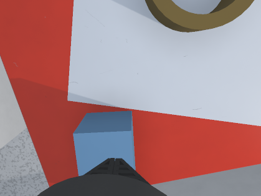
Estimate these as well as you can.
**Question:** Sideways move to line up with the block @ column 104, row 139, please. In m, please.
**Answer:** left: 0.013

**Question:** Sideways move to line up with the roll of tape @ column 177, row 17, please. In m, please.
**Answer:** right: 0.053

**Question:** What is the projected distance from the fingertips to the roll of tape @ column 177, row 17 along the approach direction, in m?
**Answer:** 0.047

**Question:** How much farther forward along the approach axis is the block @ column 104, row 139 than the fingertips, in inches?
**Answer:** 1.4

